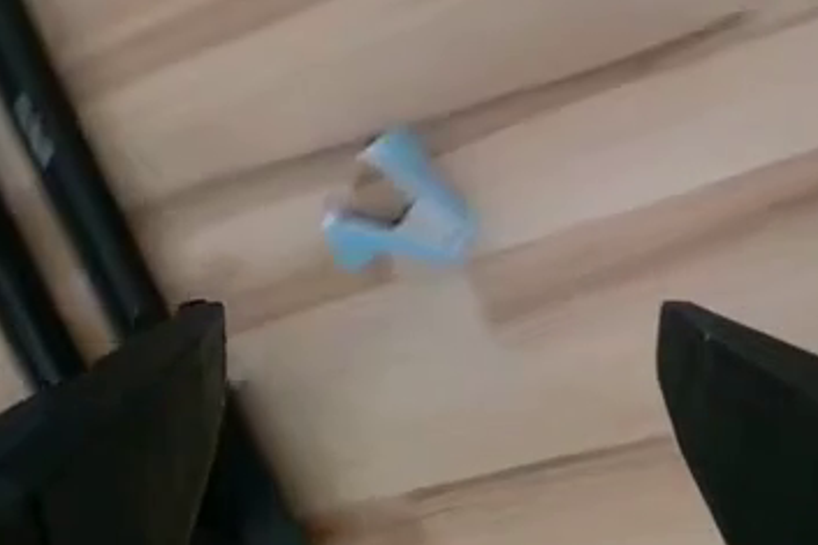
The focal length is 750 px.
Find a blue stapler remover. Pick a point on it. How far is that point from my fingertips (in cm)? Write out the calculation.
Where the fingertips would meet: pixel (451, 342), depth ≈ 11.0 cm
Blue stapler remover: pixel (429, 237), depth ≈ 28.5 cm
Forward = object depth − fingertip depth = 28.5 − 11.0 = 17.5 cm
Right of the fingertips ≈ 0.8 cm
Down from the fingertips ≈ -0.9 cm
Total distance = √(forward² + right² + down²) = √(17.5² + 0.8² + (-0.9)²) = 17.5 cm
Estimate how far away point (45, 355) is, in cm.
32.4
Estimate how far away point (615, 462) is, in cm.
30.6
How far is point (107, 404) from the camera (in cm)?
7.3
